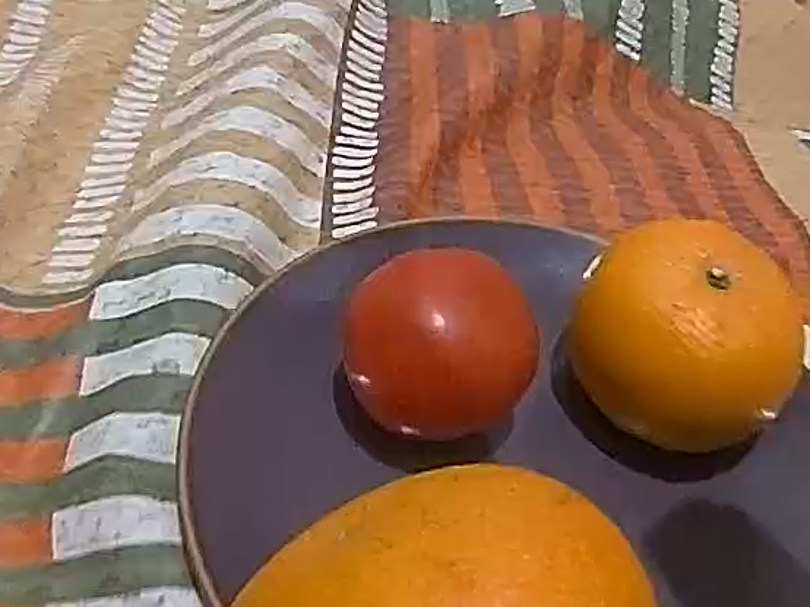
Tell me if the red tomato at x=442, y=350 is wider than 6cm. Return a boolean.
false
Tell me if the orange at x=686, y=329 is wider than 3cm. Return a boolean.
true
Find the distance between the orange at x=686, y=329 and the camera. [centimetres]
22.1cm.
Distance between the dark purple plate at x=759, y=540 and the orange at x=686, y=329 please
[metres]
Around 0.064m.
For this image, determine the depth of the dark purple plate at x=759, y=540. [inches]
Maybe 9.3in.
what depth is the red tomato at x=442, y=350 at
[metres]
It's about 0.211m away.
